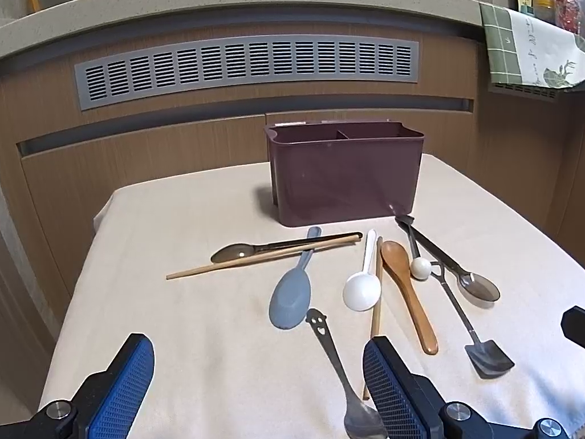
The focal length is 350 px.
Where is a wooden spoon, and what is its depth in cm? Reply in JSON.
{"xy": [396, 259], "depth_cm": 33.3}
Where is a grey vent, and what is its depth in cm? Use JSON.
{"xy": [203, 64], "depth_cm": 49.4}
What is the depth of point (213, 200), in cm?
48.8
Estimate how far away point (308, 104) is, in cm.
56.3
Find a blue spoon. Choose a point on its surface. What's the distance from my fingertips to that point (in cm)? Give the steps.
Where the fingertips would meet: at (256, 336), depth: about 13.1 cm
Blue spoon: at (288, 306), depth: about 29.1 cm
Ahead = object depth - fingertip depth = 29.1 - 13.1 = 16.0 cm
Right of the fingertips: about 2.7 cm
Down from the fingertips: about 1.7 cm
Distance = sqrt(ahead^2 + right^2 + down^2) = sqrt(16.0^2 + 2.7^2 + 1.7^2) = 16.3 cm
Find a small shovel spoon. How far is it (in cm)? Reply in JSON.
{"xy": [488, 357], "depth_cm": 22.7}
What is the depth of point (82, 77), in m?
0.467
